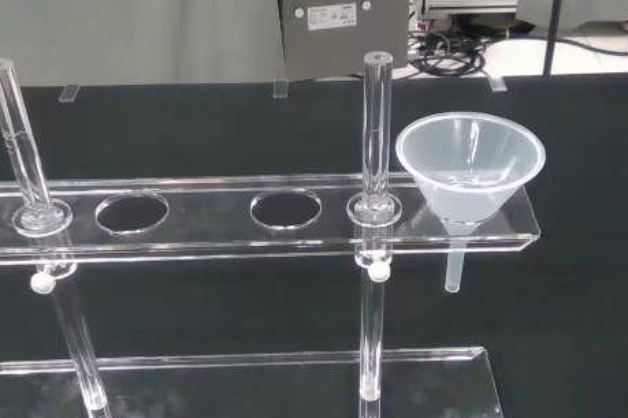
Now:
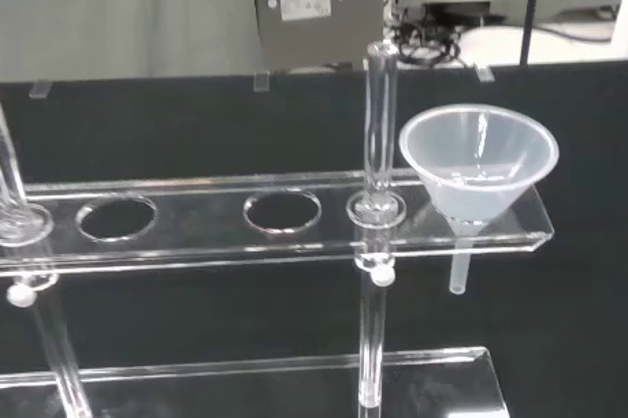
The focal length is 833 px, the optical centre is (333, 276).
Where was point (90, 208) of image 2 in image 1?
[107, 203]
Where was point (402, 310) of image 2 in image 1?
[407, 310]
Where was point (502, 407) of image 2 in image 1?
[497, 404]
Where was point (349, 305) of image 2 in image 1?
[353, 303]
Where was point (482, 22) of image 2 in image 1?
[508, 34]
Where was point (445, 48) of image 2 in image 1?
[470, 59]
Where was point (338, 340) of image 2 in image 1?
[344, 338]
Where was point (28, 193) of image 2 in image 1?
[50, 188]
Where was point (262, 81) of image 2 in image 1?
[281, 88]
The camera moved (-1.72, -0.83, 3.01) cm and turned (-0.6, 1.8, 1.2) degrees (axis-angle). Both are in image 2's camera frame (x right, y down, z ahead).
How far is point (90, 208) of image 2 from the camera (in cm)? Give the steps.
Match in image 1: (107, 203)
Lens distortion: small
Without the rotation = (107, 203) rotated by (0.6, -1.8, -1.2) degrees = (77, 199)
Parallax in x = 77 − 90 = -13 px
Pixels from centre = 77 − 333 = -256 px
Depth = (focal length × move right − pixels from centre × move ahead) / parallax = (833 × (-1.72) − (-256) × 3.01) / (-13) = (-1432.76 − (-770.56)) / (-13) = -662.2 / (-13) = 50.9 cm
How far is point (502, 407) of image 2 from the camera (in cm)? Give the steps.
Match in image 1: (497, 404)
Lens distortion: small
Without the rotation = (497, 404) rotated by (0.6, -1.8, -1.2) degrees = (472, 391)
Parallax in x = 472 − 502 = -30 px
Pixels from centre = 472 − 333 = 139 px
Depth = (focal length × move right − pixels from centre × move ahead) / parallax = (833 × (-1.72) − 139 × 3.01) / (-30) = (-1432.76 − 418.39) / (-30) = -1851.15 / (-30) = 61.7 cm
